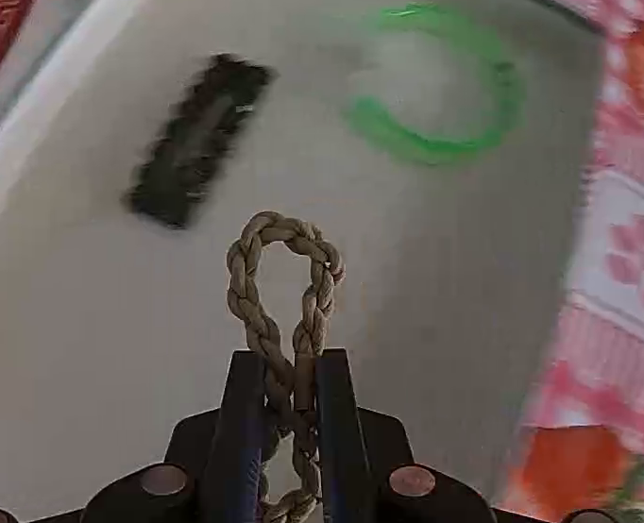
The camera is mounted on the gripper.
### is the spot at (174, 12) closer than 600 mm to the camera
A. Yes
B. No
A

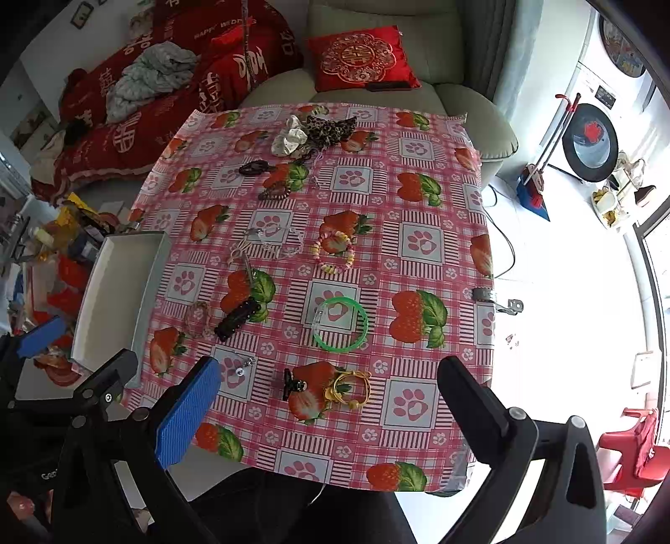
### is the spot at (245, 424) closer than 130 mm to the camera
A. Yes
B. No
B

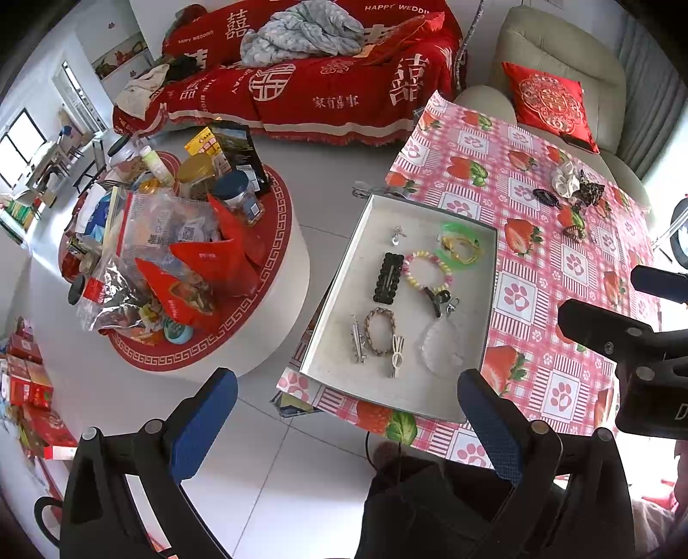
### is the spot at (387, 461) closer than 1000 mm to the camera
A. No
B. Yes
B

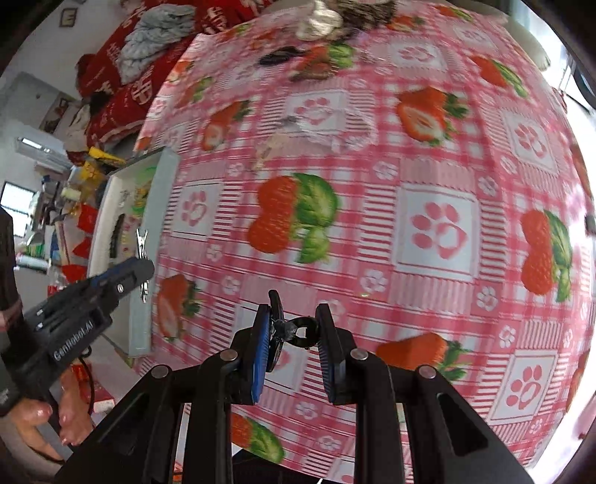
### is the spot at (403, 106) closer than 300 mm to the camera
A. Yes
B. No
A

